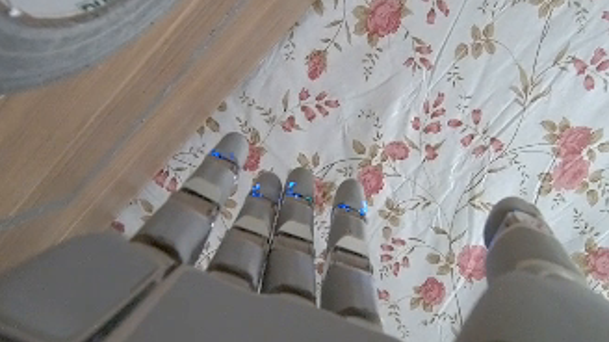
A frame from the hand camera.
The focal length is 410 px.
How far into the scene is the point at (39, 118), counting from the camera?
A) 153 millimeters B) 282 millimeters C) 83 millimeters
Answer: B
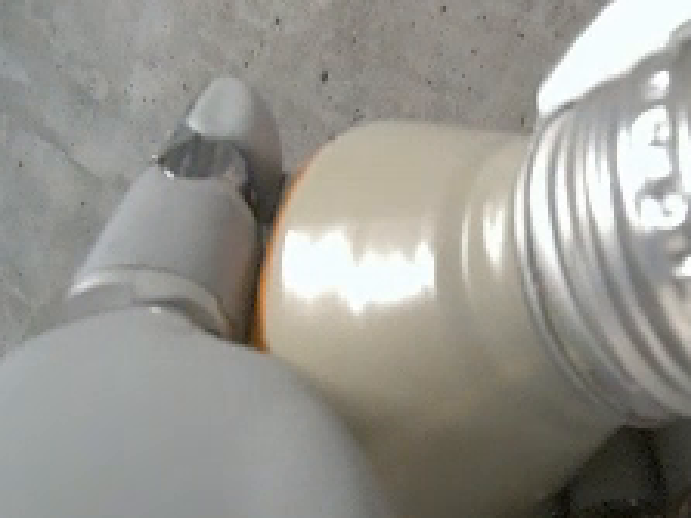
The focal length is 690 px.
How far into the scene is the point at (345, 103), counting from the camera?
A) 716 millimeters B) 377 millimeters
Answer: A
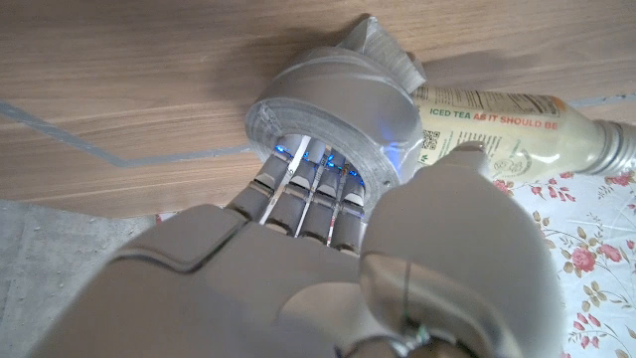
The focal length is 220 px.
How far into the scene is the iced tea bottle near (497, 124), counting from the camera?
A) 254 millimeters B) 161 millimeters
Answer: B
